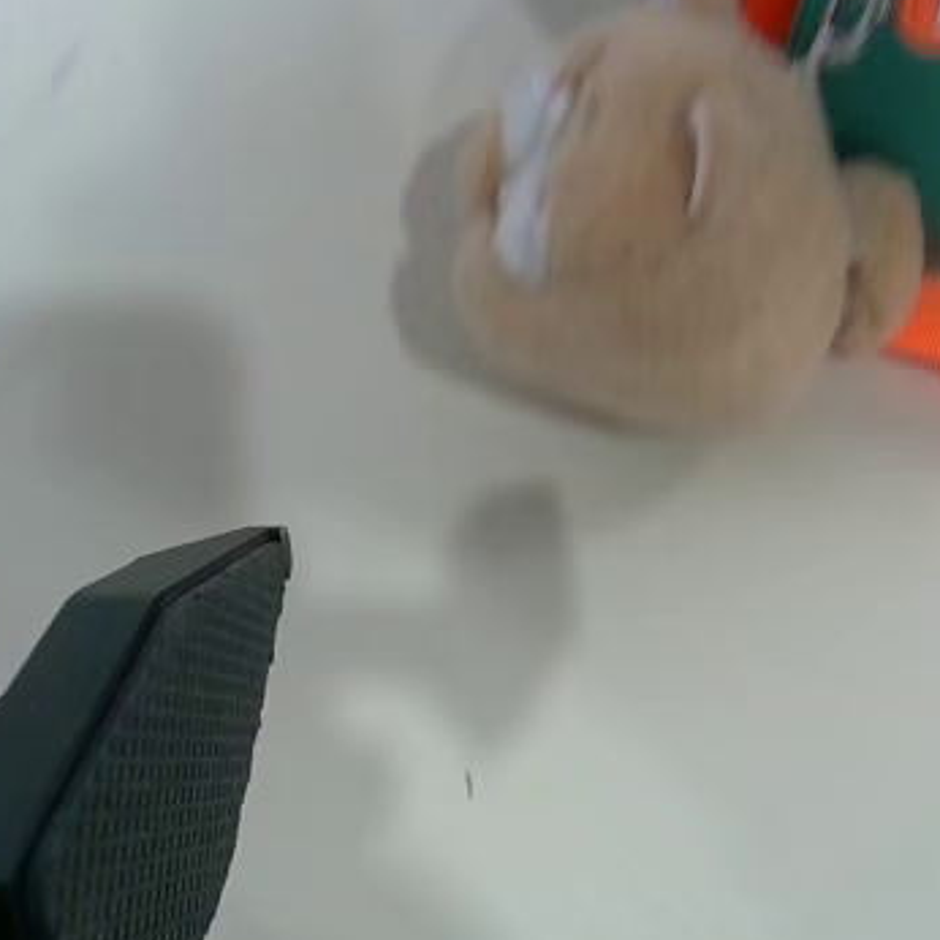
**Question:** How far into the scene is the toy, counting from the camera?
(a) 33.9 centimeters
(b) 16.6 centimeters
(c) 69.1 centimeters
**Answer:** (b) 16.6 centimeters

**Question:** Is the breadth of the toy smaller than 5.2 centimeters?
(a) Yes
(b) No
**Answer:** (b) No

